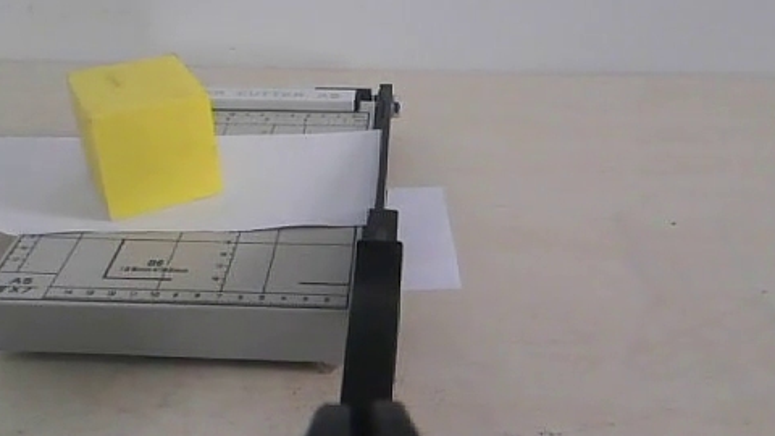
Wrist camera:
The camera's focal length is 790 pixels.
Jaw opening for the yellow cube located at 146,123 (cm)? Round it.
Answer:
It measures about 7 centimeters.
